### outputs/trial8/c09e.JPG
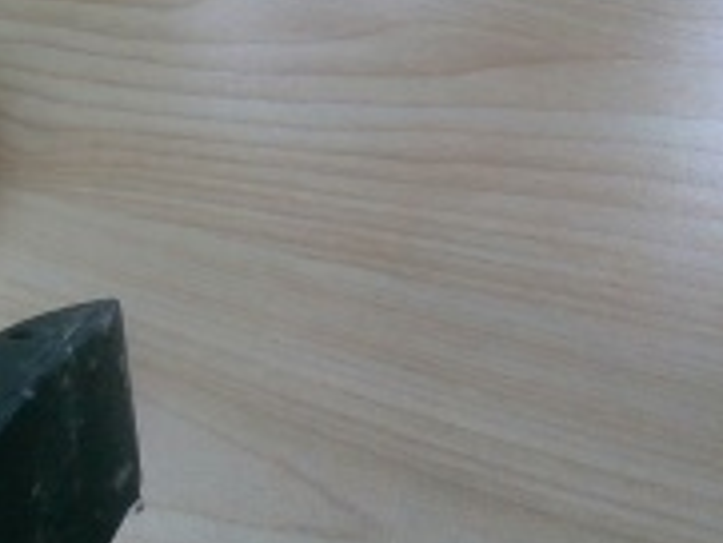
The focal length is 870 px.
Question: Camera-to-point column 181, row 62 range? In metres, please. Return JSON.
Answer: {"answer_m": 0.220}

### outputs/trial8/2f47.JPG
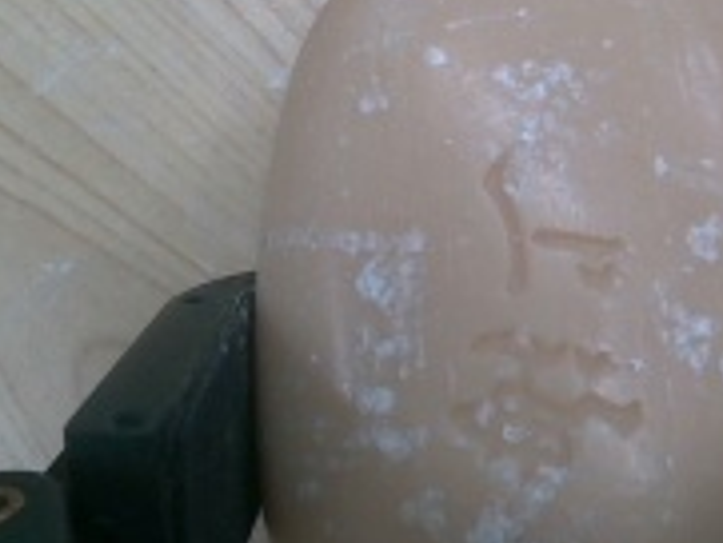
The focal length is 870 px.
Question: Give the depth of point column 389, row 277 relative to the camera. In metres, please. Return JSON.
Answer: {"answer_m": 0.078}

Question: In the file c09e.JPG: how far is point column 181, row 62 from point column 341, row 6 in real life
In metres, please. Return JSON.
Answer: {"answer_m": 0.045}

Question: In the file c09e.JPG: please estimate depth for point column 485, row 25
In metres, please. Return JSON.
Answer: {"answer_m": 0.220}

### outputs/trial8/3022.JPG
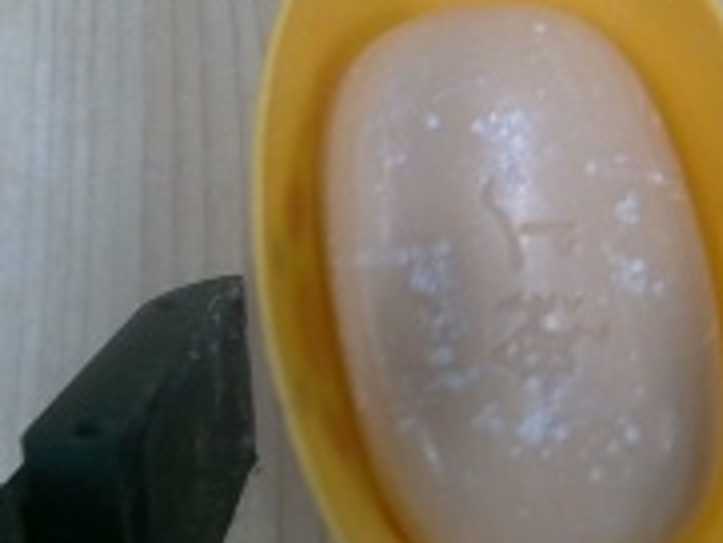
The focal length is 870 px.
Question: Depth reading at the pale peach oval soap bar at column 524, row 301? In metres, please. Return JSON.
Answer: {"answer_m": 0.120}

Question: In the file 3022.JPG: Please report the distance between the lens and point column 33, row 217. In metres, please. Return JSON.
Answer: {"answer_m": 0.186}

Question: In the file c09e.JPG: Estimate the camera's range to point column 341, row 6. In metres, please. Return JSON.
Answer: {"answer_m": 0.232}

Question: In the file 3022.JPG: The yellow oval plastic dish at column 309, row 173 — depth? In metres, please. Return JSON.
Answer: {"answer_m": 0.131}

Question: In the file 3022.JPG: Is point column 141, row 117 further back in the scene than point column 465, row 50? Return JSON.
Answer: {"answer": true}

